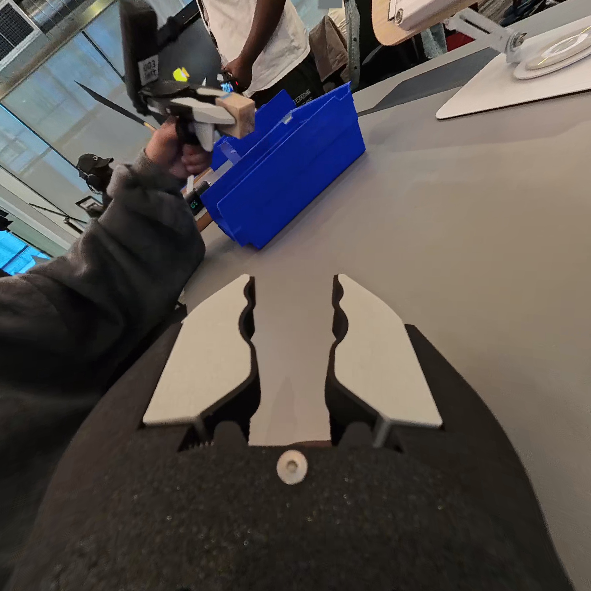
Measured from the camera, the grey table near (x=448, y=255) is 20.6 centimeters away.
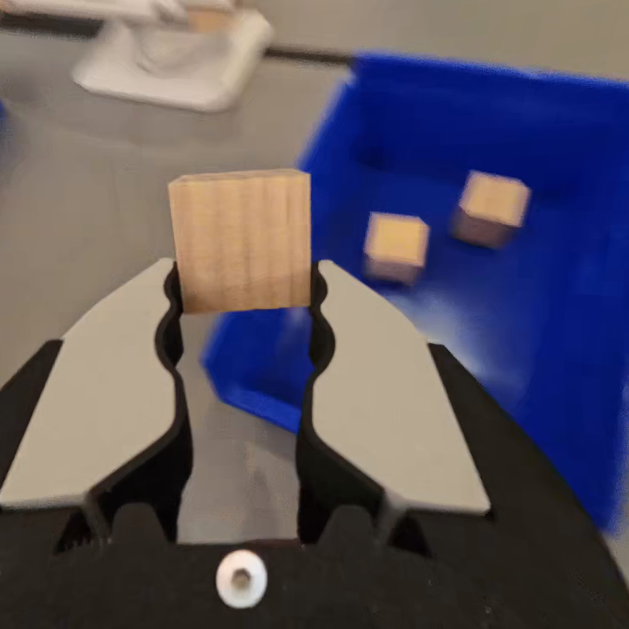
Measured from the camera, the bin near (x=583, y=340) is 28.4 centimeters away.
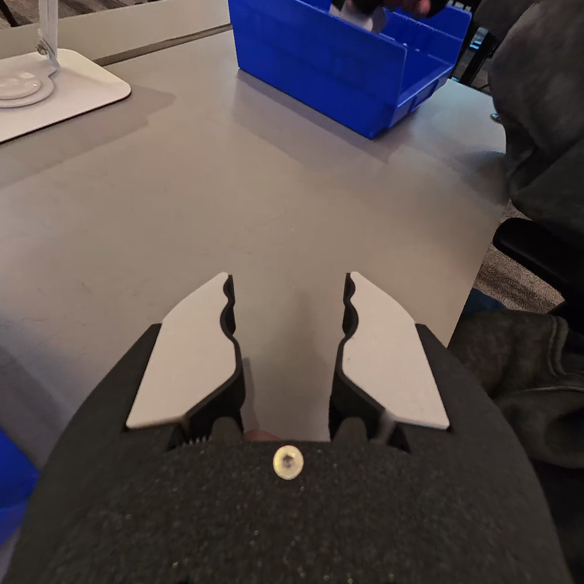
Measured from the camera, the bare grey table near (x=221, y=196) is 26.6 centimeters away.
